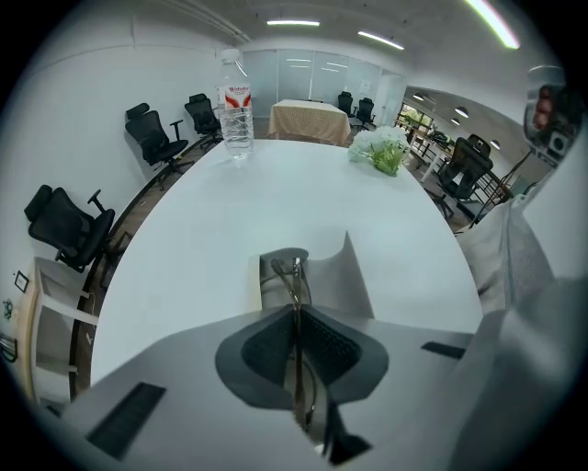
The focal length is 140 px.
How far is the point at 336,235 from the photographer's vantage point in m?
0.182

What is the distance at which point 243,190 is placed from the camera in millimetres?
226

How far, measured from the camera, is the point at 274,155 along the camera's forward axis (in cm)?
30.9

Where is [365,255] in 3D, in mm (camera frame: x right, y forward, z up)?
(90, 166, -24)

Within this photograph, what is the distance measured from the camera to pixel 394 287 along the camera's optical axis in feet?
0.465

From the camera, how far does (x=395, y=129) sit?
0.769 ft

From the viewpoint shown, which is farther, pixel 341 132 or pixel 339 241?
pixel 341 132

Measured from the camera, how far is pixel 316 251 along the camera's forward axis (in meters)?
0.166

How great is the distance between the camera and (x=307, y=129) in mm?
1358

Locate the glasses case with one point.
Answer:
(338, 276)

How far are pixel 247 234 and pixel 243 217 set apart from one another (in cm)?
3.1

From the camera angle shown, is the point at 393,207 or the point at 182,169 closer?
the point at 393,207

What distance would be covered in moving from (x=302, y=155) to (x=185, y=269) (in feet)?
1.093

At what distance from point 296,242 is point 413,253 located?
0.180m

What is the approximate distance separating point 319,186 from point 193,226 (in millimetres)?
220

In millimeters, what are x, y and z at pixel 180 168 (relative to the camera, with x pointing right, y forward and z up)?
(-1933, 1787, 1144)

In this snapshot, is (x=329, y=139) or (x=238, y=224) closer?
(x=238, y=224)

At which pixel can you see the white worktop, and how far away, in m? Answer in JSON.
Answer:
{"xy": [276, 184], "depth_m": 0.238}

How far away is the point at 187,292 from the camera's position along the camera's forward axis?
126 mm
